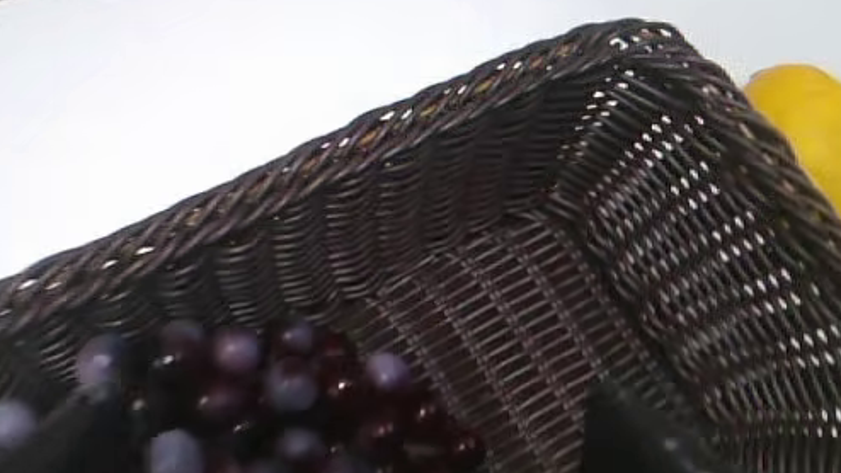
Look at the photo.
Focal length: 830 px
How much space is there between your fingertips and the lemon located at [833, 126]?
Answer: Around 13.1 inches
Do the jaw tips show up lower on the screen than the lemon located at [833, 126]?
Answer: Yes
